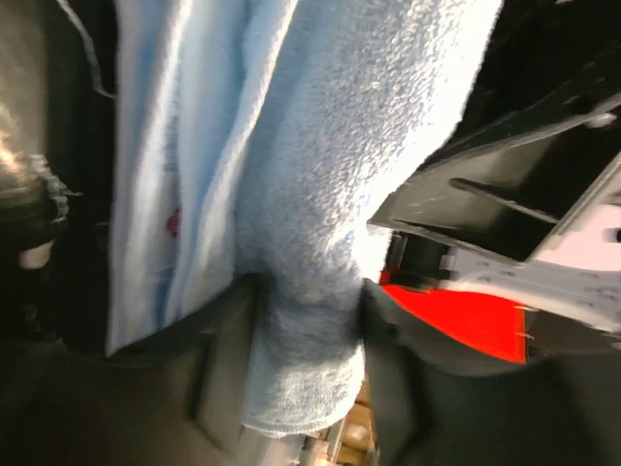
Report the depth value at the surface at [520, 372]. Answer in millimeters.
~41mm

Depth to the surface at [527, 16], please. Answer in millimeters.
~151mm

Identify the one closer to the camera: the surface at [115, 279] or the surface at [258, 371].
the surface at [115, 279]

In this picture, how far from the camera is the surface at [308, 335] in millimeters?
~131mm

